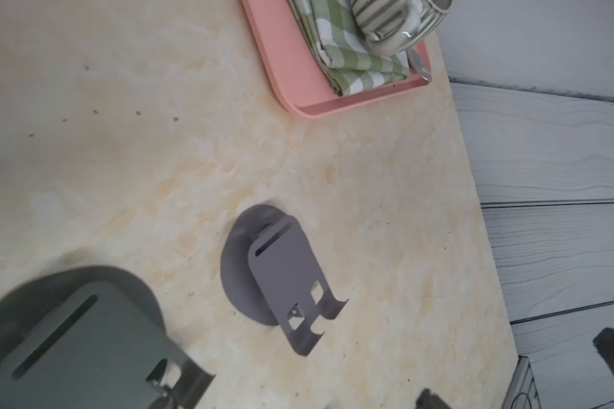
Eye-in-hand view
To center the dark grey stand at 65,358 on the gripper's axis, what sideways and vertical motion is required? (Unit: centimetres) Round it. You'd move 10 centimetres left and 3 centimetres down.
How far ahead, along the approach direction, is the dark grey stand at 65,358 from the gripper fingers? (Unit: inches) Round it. 2 inches along the approach axis.
